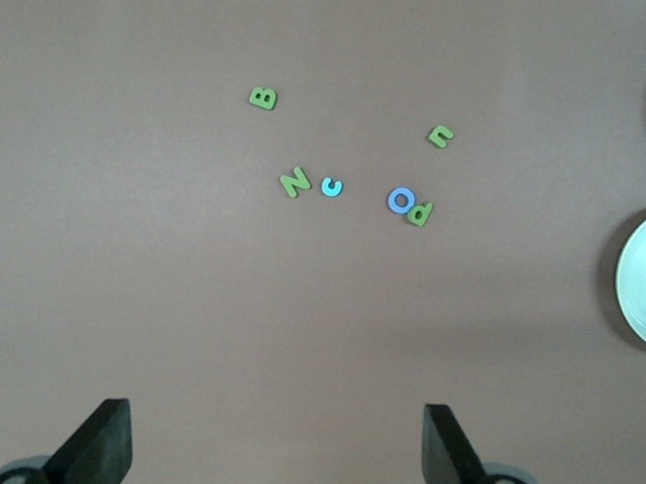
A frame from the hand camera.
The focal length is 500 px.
The depth at the spot at pixel (612, 165) is 64.4 cm.
From the lens, the spot at pixel (394, 160) is about 64.2 cm away.
The distance from the camera to the spot at pixel (454, 86) is 63.9 cm.
The spot at pixel (263, 287) has a depth from the camera of 64.9 cm.
